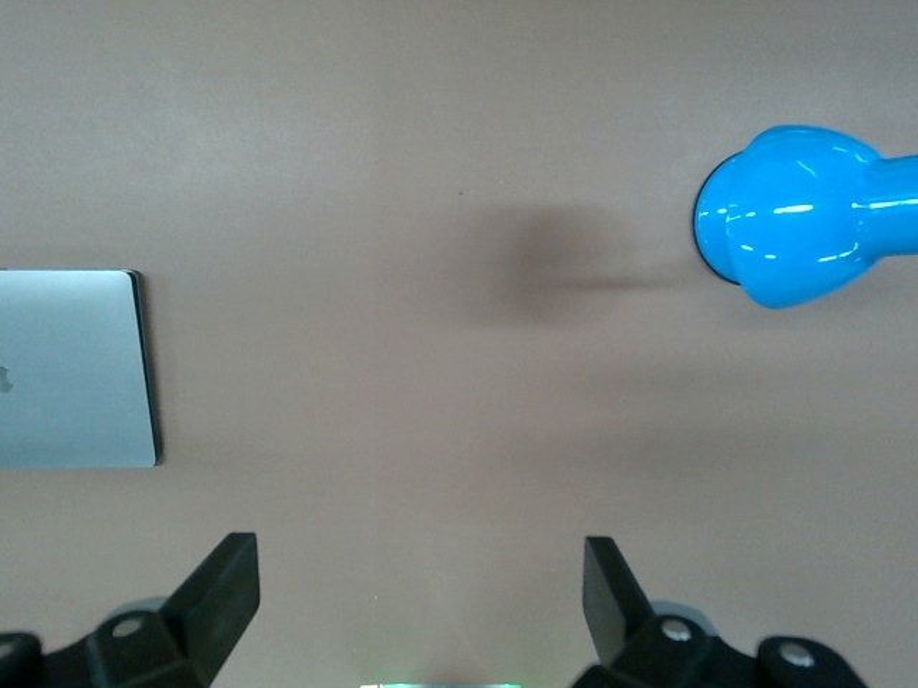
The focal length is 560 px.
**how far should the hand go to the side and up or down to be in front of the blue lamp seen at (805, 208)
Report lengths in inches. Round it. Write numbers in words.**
Eight inches right, five inches up.

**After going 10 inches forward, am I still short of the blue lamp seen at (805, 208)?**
No.

